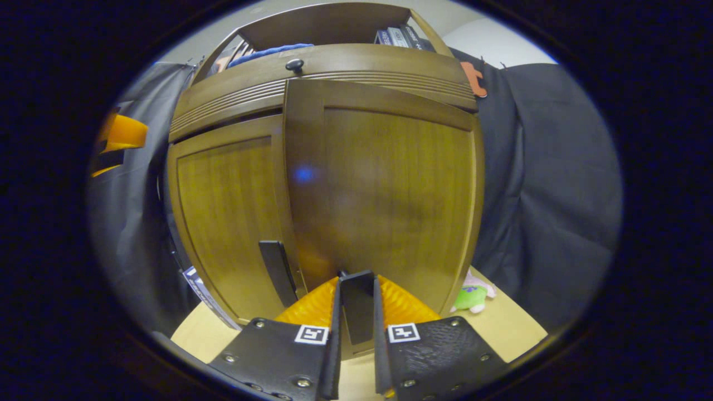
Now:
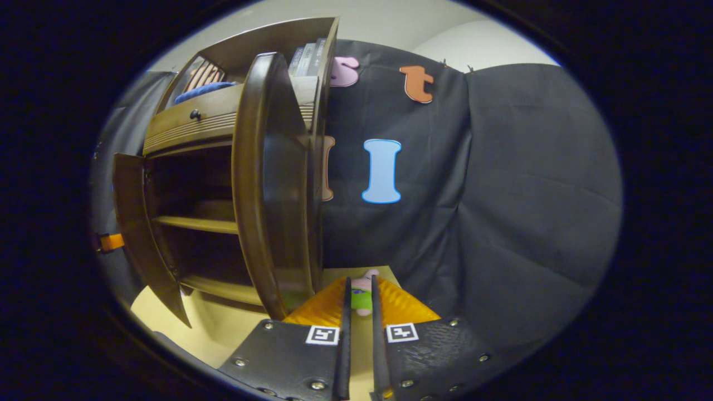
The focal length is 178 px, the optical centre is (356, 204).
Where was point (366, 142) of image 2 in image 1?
hidden
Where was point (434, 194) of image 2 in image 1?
[504, 184]
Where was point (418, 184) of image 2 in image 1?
[494, 174]
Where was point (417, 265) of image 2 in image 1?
[489, 256]
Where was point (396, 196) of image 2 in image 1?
hidden
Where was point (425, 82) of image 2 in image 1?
[477, 78]
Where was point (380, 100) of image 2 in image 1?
hidden
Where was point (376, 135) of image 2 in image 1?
hidden
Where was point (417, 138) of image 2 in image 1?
[487, 131]
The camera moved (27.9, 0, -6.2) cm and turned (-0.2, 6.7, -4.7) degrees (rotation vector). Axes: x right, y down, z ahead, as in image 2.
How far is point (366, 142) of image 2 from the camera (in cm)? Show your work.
Same point in image 1: hidden, so can't triangulate
Depth by eye ~ 69.0 cm
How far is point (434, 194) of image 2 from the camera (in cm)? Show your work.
Same point in image 1: (504, 184)
Lens distortion: too large to triangulate
Depth by eye ~ 78.7 cm
